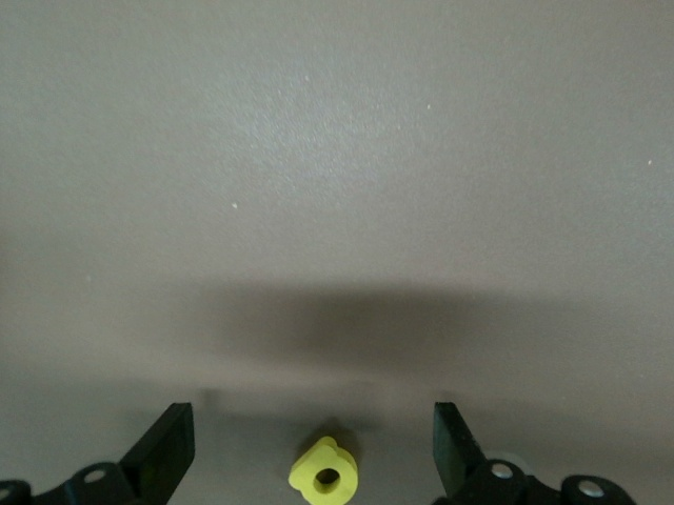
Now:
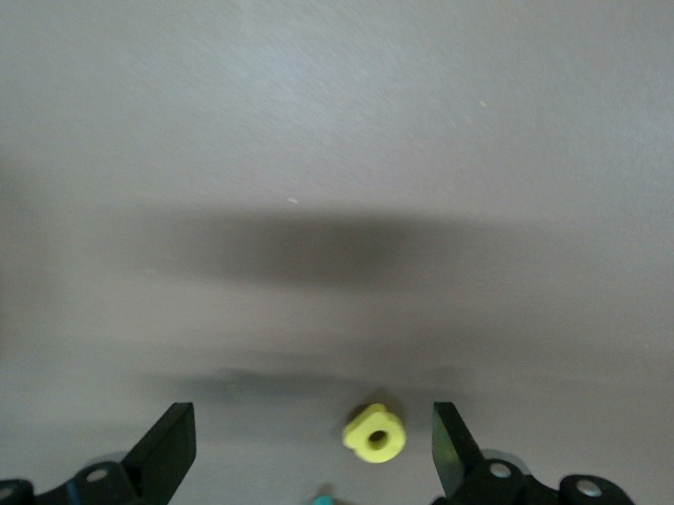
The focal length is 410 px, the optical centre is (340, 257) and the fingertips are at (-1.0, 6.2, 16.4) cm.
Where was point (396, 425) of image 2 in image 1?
[348, 464]
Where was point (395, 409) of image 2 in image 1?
[348, 445]
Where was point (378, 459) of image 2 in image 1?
[327, 503]
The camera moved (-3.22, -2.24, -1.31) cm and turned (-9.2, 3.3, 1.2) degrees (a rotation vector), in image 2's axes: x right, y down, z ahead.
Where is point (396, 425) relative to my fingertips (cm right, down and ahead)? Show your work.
Match in image 1: (348, 464)
Lens distortion: small
With the camera's turn undone = (348, 464) rotated by (9.2, -3.3, -1.2) degrees = (328, 387)
Disparity in x = 328 − 396 = -68 px
Pixels from centre = 328 − 340 = -12 px
Depth = (focal length × move right − pixels from centre × move ahead) / disparity = (410 × (-3.22) − (-12) × (-1.31)) / (-68) = (-1320.2 − 15.72) / (-68) = -1335.92 / (-68) = 19.6 cm
Right of the camera = (x − centre x) × depth / focal length = (396 − 340) × 19.6 / 410 = 2.7 cm
Down from the camera = (y − centre y) × depth / focal length = (425 − 257) × 19.6 / 410 = 8.0 cm
Offset = (right, down, depth) − fingertips = (2.7, 8.0, 19.6) − (-1.0, 6.2, 16.4) = (3.7, 1.8, 3.2) cm
Between the fingers? no
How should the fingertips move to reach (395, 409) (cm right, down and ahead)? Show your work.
Match in image 1: (348, 445)
Lens distortion: small
With the camera's turn undone = (348, 445) rotated by (9.2, -3.3, -1.2) degrees = (328, 370)
Disparity in x = 328 − 395 = -67 px
Pixels from centre = 328 − 340 = -12 px
Depth = (focal length × move right − pixels from centre × move ahead) / disparity = (410 × (-3.22) − (-12) × (-1.31)) / (-67) = (-1320.2 − 15.72) / (-67) = -1335.92 / (-67) = 19.9 cm
Right of the camera = (x − centre x) × depth / focal length = (395 − 340) × 19.9 / 410 = 2.7 cm
Down from the camera = (y − centre y) × depth / focal length = (409 − 257) × 19.9 / 410 = 7.4 cm
Offset = (right, down, depth) − fingertips = (2.7, 7.4, 19.9) − (-1.0, 6.2, 16.4) = (3.7, 1.2, 3.5) cm
Between the fingers? no
